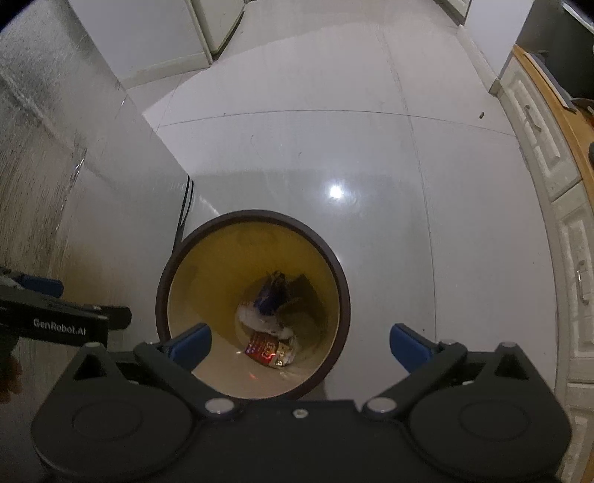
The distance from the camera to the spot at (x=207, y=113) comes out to 758 mm.
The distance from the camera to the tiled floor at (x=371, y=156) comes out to 671 mm.
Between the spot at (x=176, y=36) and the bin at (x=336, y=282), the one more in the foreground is the bin at (x=336, y=282).
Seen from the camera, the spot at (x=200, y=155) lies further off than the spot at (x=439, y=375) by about 643 mm.
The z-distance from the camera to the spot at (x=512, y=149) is 657 mm.
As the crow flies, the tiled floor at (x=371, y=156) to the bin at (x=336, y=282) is 468 mm.
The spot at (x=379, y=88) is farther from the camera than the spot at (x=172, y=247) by 139 mm.
